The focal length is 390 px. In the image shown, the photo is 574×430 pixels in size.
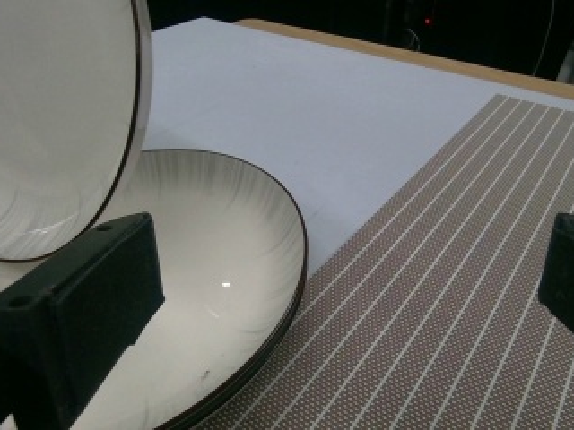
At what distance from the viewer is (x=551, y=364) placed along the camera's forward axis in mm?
163

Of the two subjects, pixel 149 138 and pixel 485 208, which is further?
pixel 149 138

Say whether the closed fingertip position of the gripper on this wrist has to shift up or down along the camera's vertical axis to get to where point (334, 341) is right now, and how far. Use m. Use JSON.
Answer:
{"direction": "down", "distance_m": 0.052}

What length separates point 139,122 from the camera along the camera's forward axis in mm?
162

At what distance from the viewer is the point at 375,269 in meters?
0.215

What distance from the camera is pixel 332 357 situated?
0.582 feet

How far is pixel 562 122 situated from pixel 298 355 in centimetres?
31.2

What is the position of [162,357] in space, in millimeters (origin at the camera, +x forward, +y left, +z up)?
(181, 56, -65)

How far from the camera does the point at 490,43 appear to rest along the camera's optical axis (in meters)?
1.510

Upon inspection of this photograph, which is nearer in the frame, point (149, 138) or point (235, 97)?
point (149, 138)

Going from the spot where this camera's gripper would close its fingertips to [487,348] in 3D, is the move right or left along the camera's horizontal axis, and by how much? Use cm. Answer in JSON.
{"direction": "right", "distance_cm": 7.5}

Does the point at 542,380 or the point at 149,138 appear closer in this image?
the point at 542,380

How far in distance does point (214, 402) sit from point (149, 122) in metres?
0.303

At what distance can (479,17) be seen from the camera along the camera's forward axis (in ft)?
4.942

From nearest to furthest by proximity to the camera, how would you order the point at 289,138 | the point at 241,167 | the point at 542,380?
the point at 542,380, the point at 241,167, the point at 289,138

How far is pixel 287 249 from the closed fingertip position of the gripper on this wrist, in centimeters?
8.4

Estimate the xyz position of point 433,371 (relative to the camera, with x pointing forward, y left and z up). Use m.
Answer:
(0.167, -0.065, -0.069)

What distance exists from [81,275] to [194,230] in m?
0.172

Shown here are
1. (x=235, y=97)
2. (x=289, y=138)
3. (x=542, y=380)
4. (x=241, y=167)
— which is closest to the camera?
(x=542, y=380)

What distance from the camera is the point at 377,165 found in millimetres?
293

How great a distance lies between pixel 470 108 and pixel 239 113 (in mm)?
220

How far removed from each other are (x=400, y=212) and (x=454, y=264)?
0.052 metres

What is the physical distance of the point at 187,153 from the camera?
24.9 centimetres

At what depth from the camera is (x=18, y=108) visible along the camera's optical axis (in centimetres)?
20.4

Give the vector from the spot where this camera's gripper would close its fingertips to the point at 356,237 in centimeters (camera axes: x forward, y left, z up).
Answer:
(12.5, -2.5, -0.5)

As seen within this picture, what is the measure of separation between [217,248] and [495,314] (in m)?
0.151

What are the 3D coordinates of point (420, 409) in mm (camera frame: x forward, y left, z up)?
(155, -55, -80)
